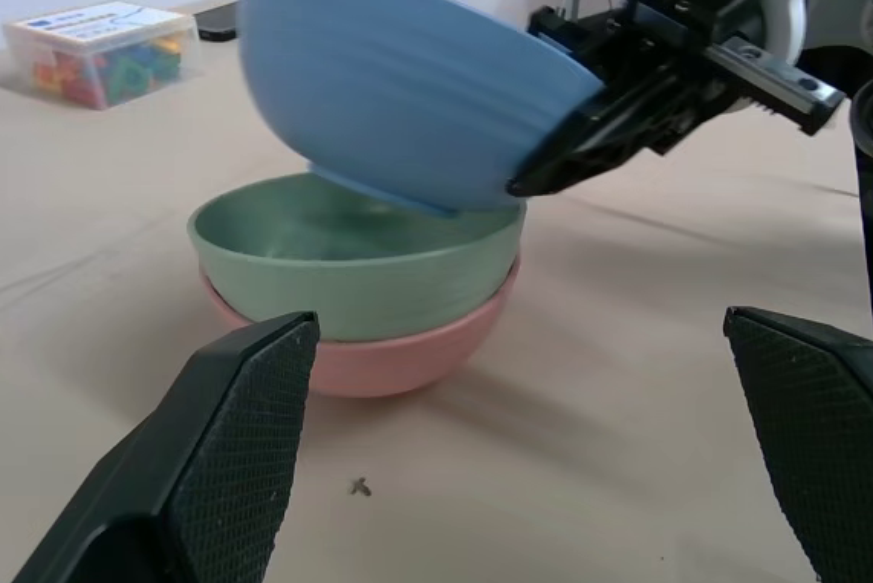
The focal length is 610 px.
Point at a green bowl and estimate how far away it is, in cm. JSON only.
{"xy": [292, 244], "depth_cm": 29.4}
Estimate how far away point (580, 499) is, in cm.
22.7
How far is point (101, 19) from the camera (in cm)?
57.2
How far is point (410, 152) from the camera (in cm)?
20.1
